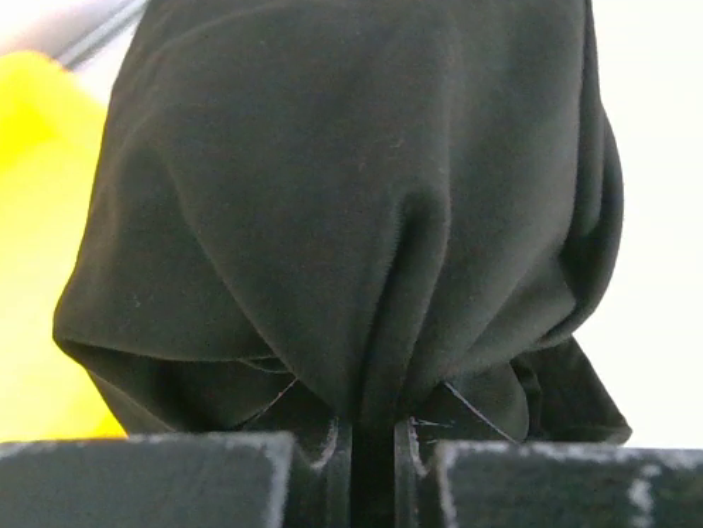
From the camera's point of view, which is nearer: the spot at (369, 449) or the spot at (174, 135)? Answer in JSON. -> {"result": "spot at (369, 449)"}
From the camera's point of view, which is nearer: the spot at (682, 387) or the spot at (634, 94)? Answer in JSON. -> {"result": "spot at (634, 94)"}
Find the depth of the spot at (399, 135). [cm] Answer in JSON. -> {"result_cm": 9.8}
What's the distance from my viewpoint to the spot at (440, 401) (cm)? Answer in JSON. -> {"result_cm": 9.4}
From the camera, how far is the spot at (388, 418) (cm)? Answer in JSON. -> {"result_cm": 8.7}
Could you work out the distance between the spot at (634, 94) and the spot at (682, 387) (cm)? Answer in JSON. -> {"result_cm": 34.8}
How far is the spot at (440, 401) away from the spot at (174, 135) (cm)? Answer in JSON. -> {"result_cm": 7.5}
